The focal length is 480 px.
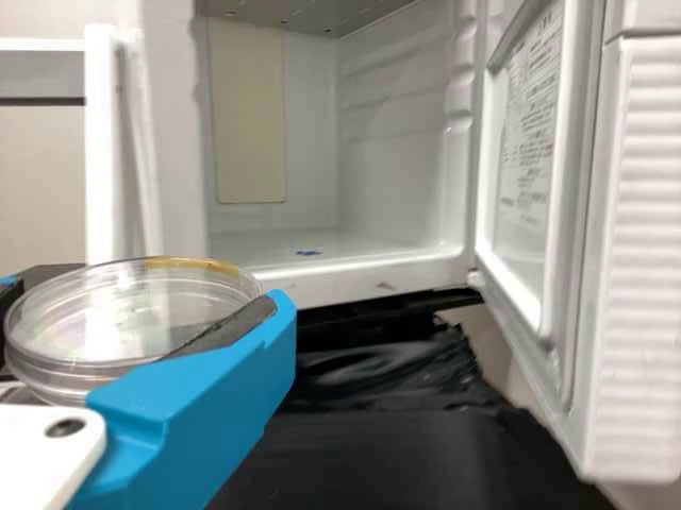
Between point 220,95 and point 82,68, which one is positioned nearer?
point 82,68

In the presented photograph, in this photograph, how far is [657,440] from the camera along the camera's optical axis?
18.3cm

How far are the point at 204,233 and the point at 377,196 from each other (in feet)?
1.072

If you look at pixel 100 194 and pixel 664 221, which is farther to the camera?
pixel 100 194

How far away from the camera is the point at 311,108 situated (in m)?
0.701

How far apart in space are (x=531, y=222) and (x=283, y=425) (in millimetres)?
235

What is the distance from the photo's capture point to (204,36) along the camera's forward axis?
604mm

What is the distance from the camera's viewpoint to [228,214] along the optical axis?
2.189ft

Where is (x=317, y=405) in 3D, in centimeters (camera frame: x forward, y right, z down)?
(41.6, -2.0, 13.1)

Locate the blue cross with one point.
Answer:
(306,254)

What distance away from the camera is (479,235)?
47.8 centimetres

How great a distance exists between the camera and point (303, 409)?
41.3cm

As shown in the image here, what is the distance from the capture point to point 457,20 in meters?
0.500

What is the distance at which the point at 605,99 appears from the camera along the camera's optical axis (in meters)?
0.171

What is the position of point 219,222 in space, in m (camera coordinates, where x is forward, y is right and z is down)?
(0.663, -0.166, -0.044)

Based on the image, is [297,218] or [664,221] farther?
[297,218]

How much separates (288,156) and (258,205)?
85mm

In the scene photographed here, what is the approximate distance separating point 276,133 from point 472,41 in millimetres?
299
